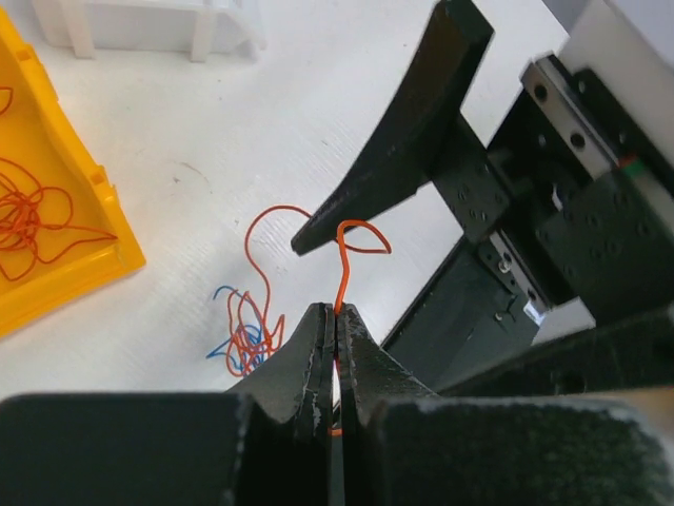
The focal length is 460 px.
What's the difference between how far point column 142, row 208 is and how far point column 579, row 162 is from the camera? Answer in a sentence.

Seen from the camera, point column 142, row 208 lies further off than point column 579, row 162 by about 0.213 meters.

Work out whether point column 602, row 208 or point column 215, row 125 is the more distant one. Answer in a sentence.

Out of point column 602, row 208 and point column 215, row 125, the one further from the camera is point column 215, row 125.

Would point column 123, row 365 be more than 0.8 meters from the camera in this shot? Write 1 for yes and 0 for no.

0

